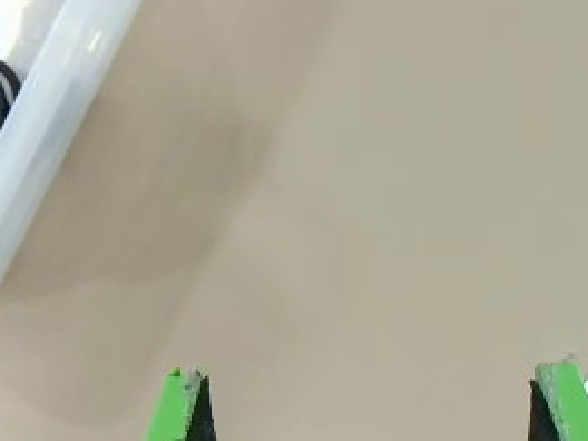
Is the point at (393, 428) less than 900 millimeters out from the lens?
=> yes
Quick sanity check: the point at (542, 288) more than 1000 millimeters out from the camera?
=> no
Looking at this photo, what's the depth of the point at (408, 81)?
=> 460 millimeters
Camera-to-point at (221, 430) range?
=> 478 millimeters
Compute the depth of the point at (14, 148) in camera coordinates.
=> 377 millimeters
